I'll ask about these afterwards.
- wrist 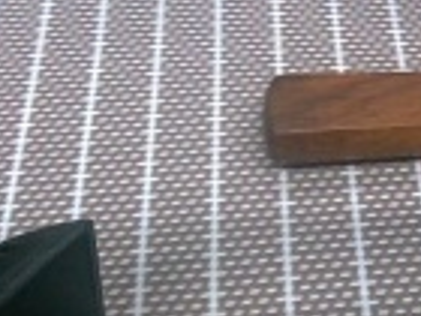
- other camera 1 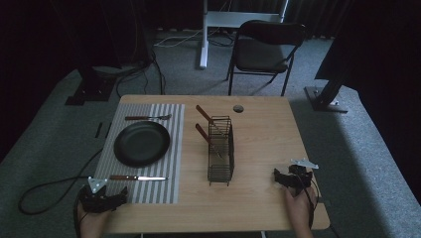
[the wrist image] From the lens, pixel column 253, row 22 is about 5.9 inches away.
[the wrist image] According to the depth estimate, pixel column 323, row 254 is 4.4 inches from the camera.
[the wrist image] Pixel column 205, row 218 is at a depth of 4.8 inches.
